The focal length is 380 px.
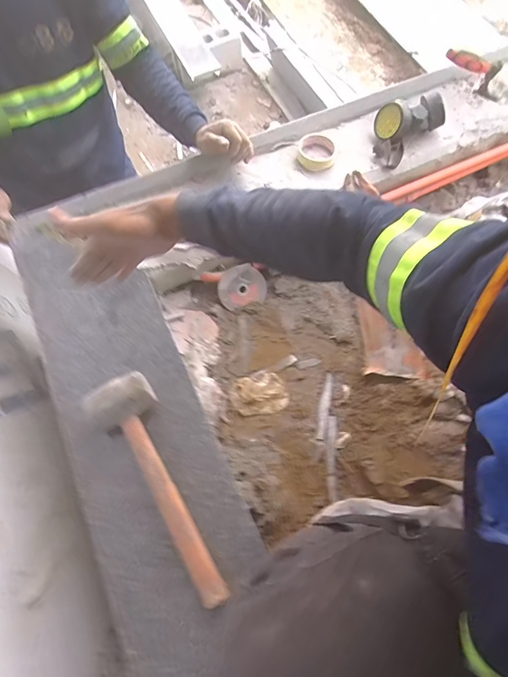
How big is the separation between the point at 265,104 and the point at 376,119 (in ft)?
6.15

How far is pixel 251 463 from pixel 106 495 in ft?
0.86

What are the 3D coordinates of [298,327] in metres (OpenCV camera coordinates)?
(0.097, -0.025, 0.834)

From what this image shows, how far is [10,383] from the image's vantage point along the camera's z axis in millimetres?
851

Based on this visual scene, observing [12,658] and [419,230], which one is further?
[12,658]

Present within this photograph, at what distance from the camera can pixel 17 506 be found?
68.5cm

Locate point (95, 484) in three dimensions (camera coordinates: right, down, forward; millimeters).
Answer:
(-230, 213, 554)

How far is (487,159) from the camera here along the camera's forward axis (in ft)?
3.00

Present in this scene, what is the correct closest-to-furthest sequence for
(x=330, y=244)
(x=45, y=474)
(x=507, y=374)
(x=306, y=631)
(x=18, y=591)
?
1. (x=507, y=374)
2. (x=306, y=631)
3. (x=330, y=244)
4. (x=18, y=591)
5. (x=45, y=474)

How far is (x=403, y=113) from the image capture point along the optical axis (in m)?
0.81

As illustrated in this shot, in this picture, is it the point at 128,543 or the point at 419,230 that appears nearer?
the point at 419,230

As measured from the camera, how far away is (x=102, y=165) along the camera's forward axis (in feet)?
3.09

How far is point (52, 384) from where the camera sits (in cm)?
63.3

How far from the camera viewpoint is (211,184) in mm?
818

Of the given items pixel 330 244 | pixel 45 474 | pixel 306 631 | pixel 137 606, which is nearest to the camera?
pixel 306 631

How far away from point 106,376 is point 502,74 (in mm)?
1131

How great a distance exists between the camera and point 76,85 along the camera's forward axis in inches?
31.10

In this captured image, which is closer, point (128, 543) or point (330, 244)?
point (330, 244)

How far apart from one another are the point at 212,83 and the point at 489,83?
2047 mm

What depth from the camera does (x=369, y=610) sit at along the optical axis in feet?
1.01

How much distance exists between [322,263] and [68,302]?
490 mm

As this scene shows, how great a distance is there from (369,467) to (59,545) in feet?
1.99

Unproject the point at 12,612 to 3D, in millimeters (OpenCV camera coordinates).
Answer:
(-364, 413, 575)
